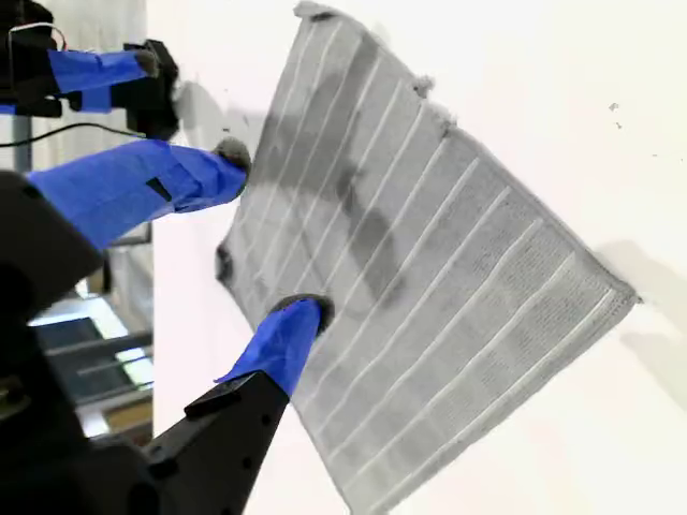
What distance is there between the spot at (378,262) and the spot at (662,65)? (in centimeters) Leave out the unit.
19.9
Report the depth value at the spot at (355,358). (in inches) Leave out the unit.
14.8
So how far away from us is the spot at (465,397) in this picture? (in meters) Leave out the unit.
0.300
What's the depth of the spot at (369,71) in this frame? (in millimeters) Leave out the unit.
334
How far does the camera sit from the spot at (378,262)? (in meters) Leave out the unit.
0.347
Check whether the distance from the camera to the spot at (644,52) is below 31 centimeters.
yes
